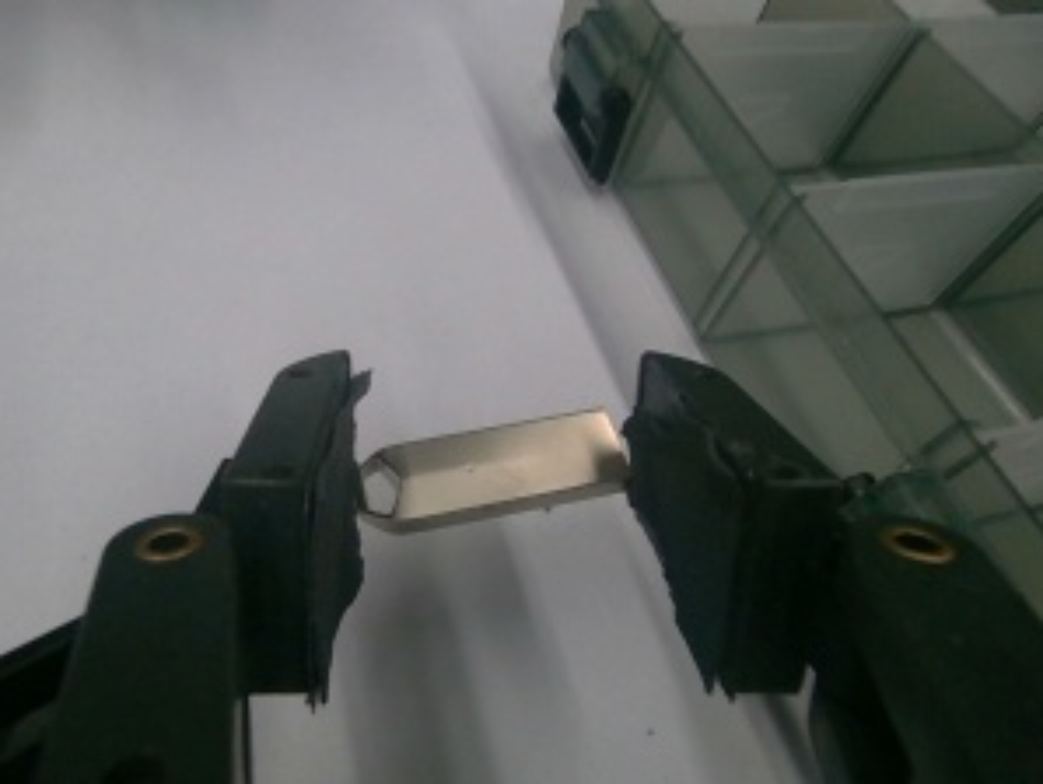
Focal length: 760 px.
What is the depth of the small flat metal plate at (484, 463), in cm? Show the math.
True span: about 1.1 cm
Opposite edges: (484, 427), (500, 517)
Span in pixels = sqrt((500 - 484)^2 + (517 - 427)^2) = 91 px
Distance from the camera = focal length * true span / span in pixels = 760 * 1.1 / 91 = 9.2 cm
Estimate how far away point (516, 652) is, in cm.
11.9
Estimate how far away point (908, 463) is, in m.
0.105
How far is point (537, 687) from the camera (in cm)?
11.6
